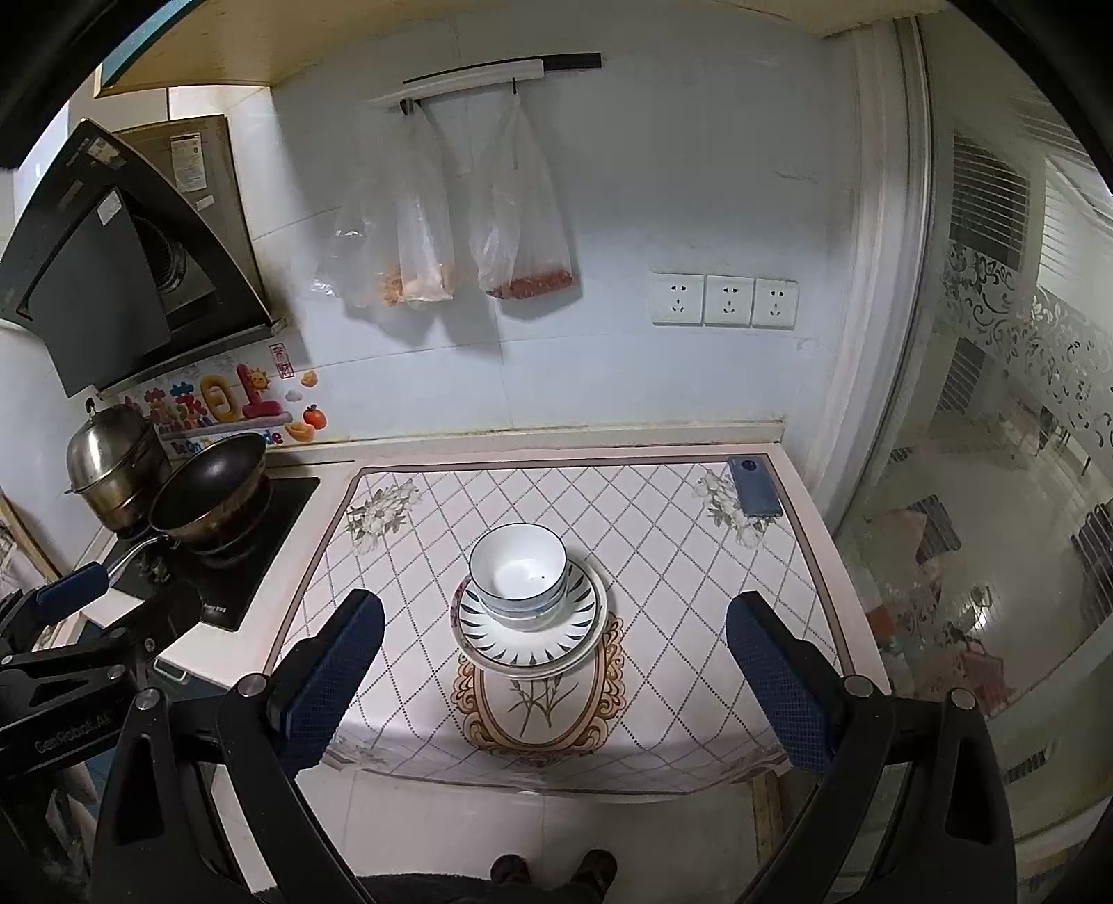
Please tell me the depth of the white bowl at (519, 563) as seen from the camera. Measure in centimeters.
~53.4 cm
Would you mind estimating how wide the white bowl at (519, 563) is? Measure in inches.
~4.6 in
